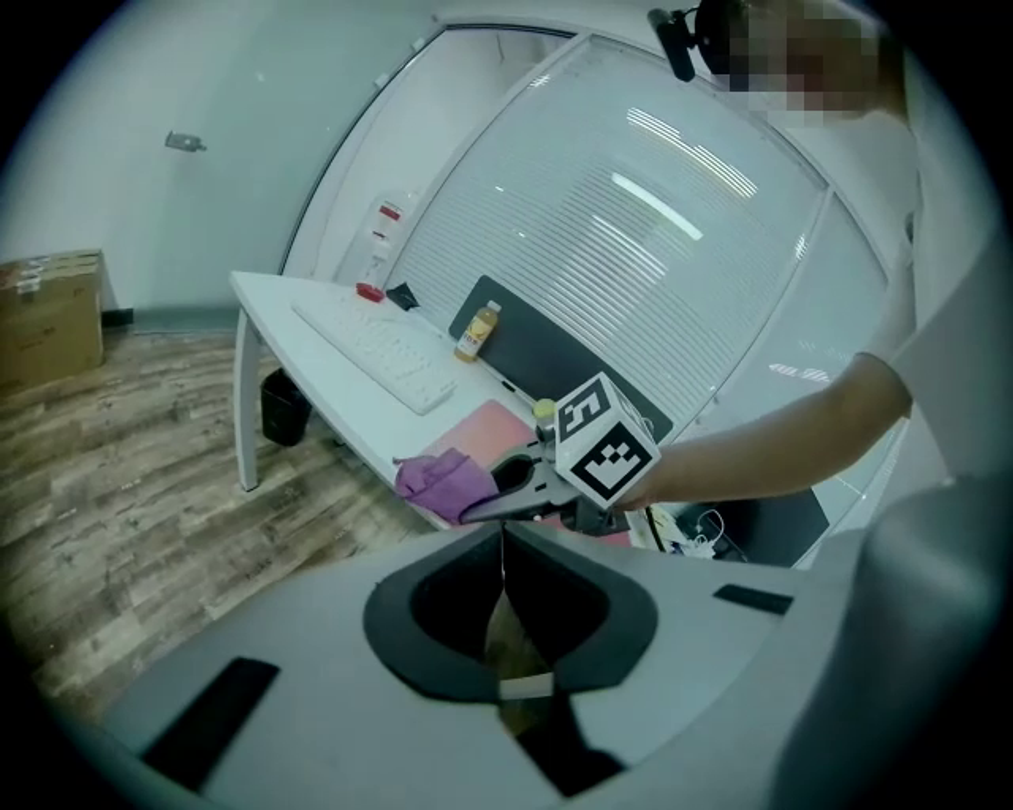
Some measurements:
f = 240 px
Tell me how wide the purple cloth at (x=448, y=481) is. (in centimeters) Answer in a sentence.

It measures about 6.6 centimetres.

